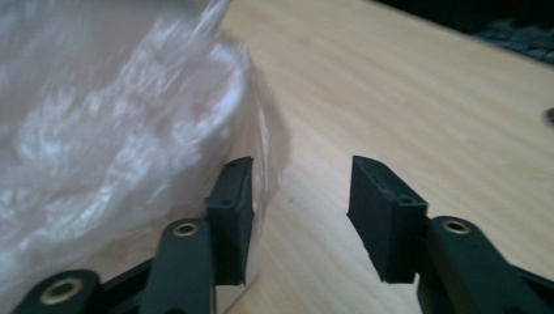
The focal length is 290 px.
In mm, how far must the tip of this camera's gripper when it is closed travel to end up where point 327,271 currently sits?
123

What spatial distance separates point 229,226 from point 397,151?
23.8 centimetres

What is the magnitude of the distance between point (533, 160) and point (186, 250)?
316mm

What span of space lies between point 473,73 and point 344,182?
0.237 meters

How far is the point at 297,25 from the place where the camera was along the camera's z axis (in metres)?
0.466

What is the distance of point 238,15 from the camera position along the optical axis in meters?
0.509

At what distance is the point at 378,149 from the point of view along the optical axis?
275 mm

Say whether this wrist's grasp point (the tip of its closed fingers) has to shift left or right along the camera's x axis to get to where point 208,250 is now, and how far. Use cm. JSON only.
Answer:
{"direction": "left", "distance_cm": 2.4}

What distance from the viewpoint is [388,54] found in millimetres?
388

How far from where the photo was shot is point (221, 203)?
3.00 inches

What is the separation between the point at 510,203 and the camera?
228mm

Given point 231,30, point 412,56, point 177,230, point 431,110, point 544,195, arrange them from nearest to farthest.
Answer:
point 177,230, point 544,195, point 431,110, point 412,56, point 231,30

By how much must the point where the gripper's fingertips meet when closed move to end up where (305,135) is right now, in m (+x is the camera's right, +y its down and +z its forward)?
(0.021, -0.029, 0.183)

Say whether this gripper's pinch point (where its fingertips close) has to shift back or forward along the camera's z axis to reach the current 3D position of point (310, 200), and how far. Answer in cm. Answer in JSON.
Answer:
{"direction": "forward", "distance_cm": 13.1}

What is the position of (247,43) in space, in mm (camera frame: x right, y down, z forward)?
(-44, -173, 436)

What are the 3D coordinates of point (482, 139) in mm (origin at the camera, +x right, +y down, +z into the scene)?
(201, -17, 274)

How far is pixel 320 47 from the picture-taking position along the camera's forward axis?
412mm

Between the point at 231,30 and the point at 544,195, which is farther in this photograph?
the point at 231,30

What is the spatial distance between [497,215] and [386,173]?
0.653ft

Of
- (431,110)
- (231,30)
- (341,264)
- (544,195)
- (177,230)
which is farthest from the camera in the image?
(231,30)

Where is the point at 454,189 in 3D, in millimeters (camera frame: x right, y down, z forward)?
(151, 28, 241)

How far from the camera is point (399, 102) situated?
319 millimetres

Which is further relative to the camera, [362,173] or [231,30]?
[231,30]

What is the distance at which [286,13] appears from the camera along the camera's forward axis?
499mm

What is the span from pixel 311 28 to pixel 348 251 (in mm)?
369

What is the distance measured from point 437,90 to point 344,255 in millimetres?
234

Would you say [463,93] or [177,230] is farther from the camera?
[463,93]
